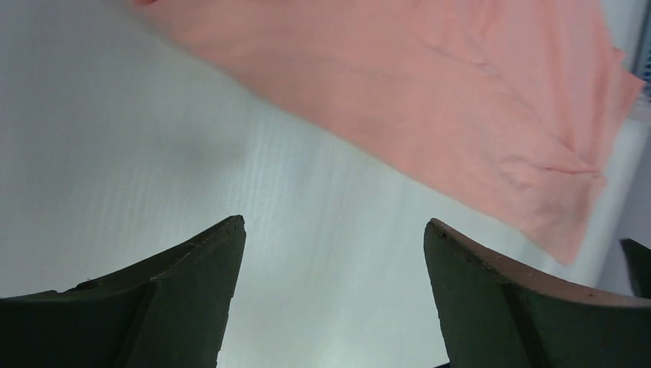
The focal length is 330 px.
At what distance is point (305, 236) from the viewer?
0.245 m

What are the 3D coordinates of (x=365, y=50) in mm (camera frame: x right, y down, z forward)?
(25, -95, 236)

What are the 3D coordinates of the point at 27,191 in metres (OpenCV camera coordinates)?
(-0.142, 0.003, 0.153)

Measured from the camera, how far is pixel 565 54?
390 millimetres

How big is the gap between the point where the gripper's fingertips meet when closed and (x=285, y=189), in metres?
0.085

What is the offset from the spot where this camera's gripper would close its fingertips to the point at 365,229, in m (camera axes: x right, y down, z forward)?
(0.028, 0.019, 0.127)

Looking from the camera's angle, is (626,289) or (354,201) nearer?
(354,201)

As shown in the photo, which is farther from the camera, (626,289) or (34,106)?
(626,289)

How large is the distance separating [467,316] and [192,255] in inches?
3.34

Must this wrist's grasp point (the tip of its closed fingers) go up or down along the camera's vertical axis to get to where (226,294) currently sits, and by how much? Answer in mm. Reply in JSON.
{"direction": "down", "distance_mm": 24}

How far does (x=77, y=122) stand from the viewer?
157mm

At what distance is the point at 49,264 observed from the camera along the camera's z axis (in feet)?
0.538

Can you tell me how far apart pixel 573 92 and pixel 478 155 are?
20.2 centimetres

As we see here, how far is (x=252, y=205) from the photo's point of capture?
216 millimetres

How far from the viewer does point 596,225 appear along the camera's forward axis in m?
0.585

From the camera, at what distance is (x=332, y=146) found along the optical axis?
0.239 m

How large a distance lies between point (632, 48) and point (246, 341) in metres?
0.660

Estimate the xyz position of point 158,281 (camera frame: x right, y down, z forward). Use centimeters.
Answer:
(-4.1, 2.4, 7.9)

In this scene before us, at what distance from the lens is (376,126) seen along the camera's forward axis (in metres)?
0.257

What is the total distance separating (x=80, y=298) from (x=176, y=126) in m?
0.138

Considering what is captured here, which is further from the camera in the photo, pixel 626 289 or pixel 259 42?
pixel 626 289

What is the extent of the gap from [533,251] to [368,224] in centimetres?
32.6

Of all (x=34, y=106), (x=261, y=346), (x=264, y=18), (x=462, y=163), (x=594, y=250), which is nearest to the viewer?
(x=34, y=106)

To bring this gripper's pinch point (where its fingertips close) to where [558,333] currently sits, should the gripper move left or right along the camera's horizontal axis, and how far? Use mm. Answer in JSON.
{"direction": "right", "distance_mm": 41}

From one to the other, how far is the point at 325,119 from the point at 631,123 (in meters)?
0.622

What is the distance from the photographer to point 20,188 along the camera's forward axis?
5.96 inches

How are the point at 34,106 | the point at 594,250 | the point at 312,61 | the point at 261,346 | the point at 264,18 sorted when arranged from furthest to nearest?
the point at 594,250, the point at 261,346, the point at 312,61, the point at 264,18, the point at 34,106
